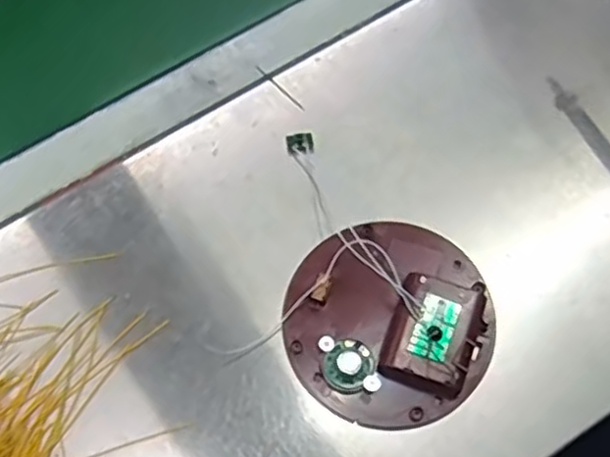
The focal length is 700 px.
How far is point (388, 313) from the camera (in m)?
0.386
